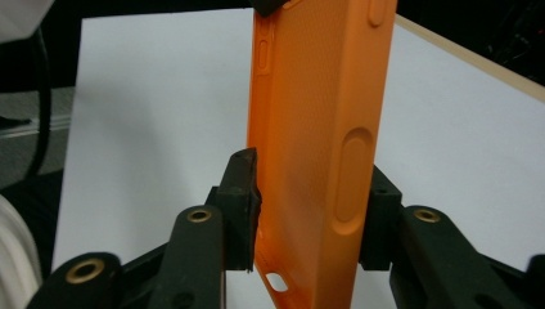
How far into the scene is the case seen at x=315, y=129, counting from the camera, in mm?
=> Roughly 73 mm.
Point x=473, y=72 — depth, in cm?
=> Roughly 37.6 cm.
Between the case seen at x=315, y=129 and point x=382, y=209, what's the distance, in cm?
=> Roughly 2.7 cm.
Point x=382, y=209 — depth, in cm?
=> Roughly 7.3 cm.
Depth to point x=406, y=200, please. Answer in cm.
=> Roughly 21.3 cm.
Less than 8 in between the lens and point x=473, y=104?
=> No.
